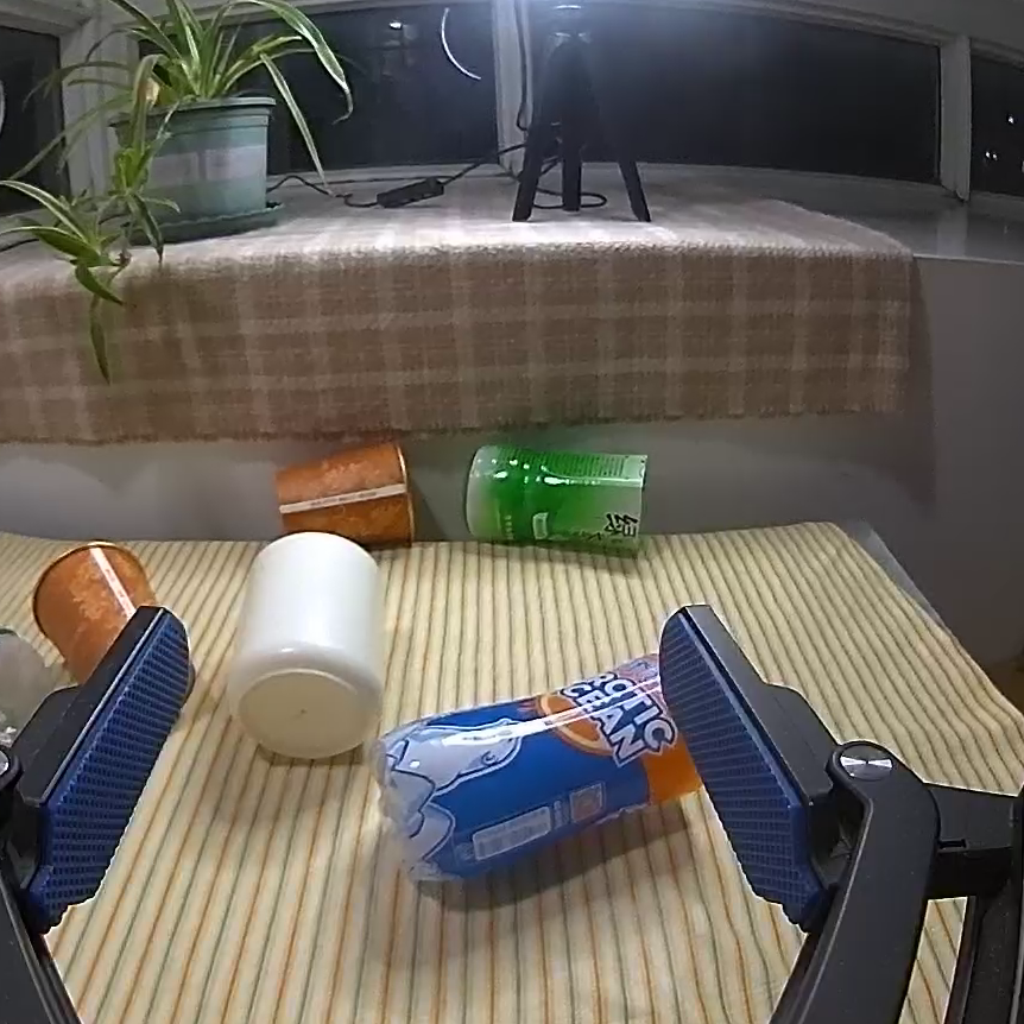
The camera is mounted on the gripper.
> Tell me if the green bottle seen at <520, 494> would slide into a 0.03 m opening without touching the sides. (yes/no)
No
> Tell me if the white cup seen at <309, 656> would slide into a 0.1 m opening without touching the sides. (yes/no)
Yes
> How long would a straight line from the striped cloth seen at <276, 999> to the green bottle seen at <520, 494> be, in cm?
The distance is about 33.0 cm.
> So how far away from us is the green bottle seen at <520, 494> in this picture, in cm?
Looks like 46.2 cm.
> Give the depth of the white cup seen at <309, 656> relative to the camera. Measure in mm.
It's roughly 288 mm from the lens.
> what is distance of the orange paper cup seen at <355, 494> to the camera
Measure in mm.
Around 463 mm.
